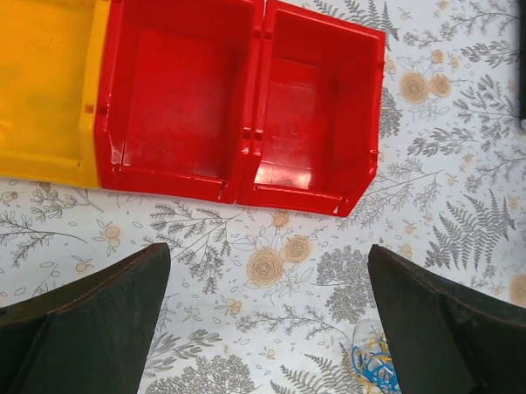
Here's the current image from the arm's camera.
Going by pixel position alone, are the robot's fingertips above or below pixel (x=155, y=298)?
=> Above
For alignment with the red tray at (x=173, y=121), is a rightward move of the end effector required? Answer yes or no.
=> No
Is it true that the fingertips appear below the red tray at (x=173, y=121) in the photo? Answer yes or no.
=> Yes
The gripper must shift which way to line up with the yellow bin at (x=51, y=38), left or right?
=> Left
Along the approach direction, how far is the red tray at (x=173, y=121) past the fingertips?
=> 21.0 cm
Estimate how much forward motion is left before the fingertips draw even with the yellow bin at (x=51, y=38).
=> 24.5 cm
